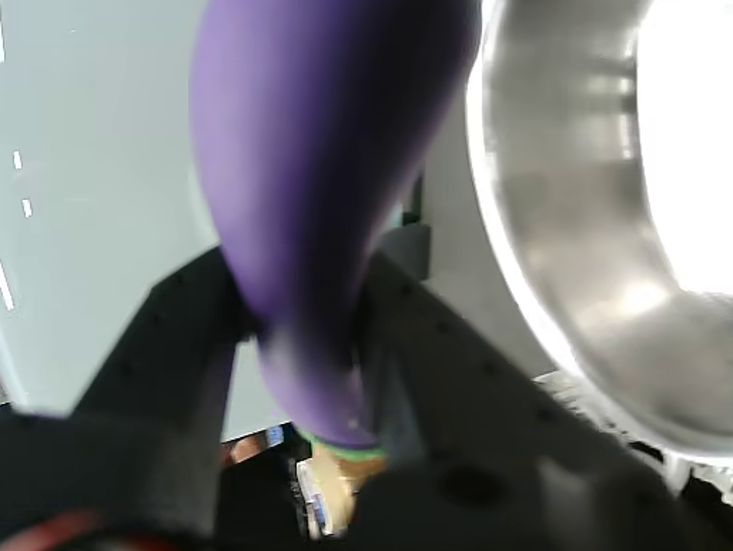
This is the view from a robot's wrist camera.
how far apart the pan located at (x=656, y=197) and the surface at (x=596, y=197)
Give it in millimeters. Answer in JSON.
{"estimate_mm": 33}
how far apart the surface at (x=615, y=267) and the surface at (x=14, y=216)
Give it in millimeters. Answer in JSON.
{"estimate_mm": 398}
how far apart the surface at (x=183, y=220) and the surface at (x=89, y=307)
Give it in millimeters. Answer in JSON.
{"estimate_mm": 104}
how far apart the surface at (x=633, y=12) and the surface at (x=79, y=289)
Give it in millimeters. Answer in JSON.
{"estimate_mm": 421}
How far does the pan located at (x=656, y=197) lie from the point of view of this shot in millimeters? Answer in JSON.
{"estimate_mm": 281}
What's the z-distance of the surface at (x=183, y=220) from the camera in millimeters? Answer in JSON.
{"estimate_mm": 450}
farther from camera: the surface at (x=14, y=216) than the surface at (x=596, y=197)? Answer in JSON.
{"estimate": true}
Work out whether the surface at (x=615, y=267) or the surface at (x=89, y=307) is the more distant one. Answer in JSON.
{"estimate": "surface at (x=89, y=307)"}
